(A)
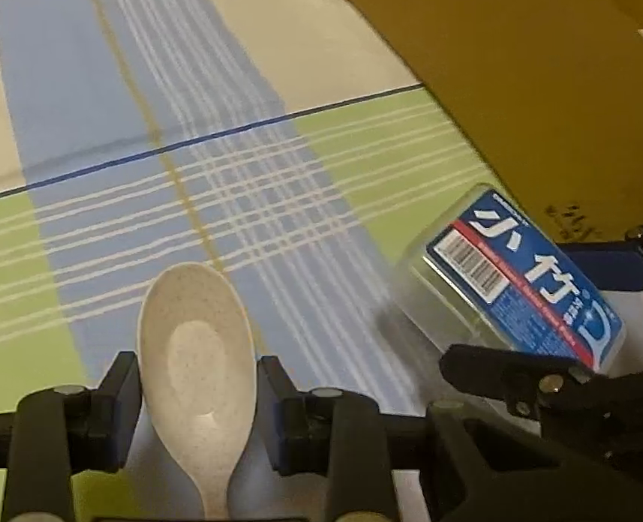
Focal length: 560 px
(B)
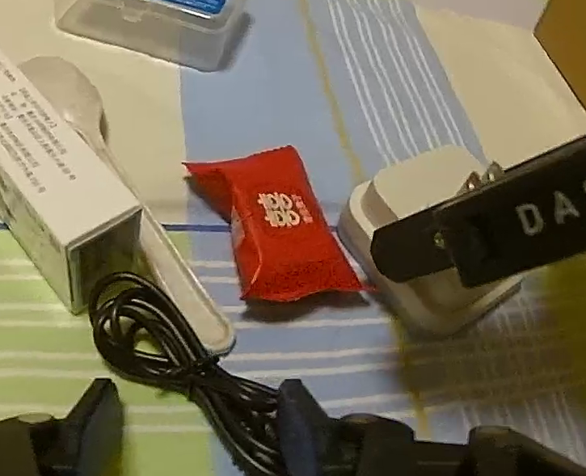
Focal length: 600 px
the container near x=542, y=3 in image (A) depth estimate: 249 millimeters
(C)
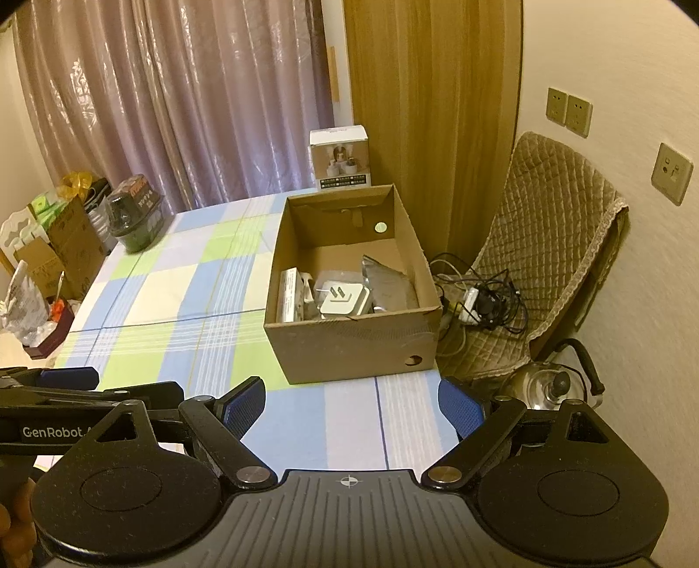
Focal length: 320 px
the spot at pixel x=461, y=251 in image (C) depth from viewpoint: 1139 millimeters
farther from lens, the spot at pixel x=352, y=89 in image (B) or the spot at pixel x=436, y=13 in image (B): the spot at pixel x=436, y=13 in image (B)
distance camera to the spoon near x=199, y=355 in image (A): 152 millimeters
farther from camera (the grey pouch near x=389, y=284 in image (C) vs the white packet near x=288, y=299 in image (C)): the grey pouch
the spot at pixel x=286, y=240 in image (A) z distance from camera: 266 millimeters
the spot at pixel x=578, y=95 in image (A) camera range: 254 millimeters
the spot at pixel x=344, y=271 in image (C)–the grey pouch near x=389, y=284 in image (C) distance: 136 millimeters
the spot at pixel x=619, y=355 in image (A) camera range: 285 millimeters
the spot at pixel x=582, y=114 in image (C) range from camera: 515 millimeters
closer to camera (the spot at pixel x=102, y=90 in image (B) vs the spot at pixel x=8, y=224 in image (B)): the spot at pixel x=8, y=224 in image (B)
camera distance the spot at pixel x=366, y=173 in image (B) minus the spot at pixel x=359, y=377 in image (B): 58 millimeters
